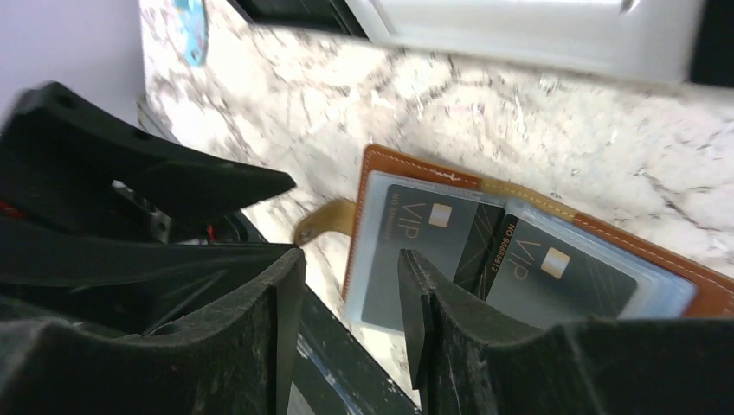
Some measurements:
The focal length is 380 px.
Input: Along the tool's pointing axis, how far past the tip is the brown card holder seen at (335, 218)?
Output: 7.0 cm forward.
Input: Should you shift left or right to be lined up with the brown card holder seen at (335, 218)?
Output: Going by the photo, left.
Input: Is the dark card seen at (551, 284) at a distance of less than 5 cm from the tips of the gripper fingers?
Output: no
